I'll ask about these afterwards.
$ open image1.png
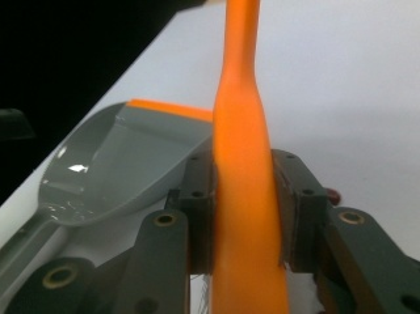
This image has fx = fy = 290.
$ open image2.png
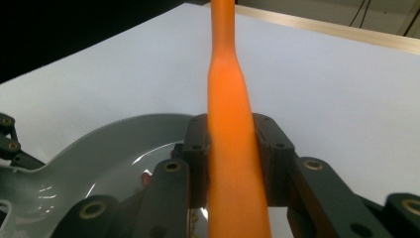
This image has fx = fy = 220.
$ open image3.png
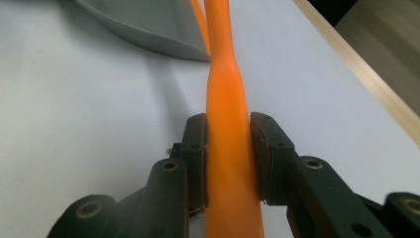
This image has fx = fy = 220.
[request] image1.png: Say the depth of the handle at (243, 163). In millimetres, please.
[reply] 84 mm
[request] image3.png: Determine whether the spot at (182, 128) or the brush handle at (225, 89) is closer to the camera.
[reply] The brush handle at (225, 89)
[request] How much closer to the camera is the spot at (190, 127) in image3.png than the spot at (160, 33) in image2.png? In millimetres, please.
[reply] 319 mm
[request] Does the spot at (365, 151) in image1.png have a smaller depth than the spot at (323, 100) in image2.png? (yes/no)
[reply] Yes
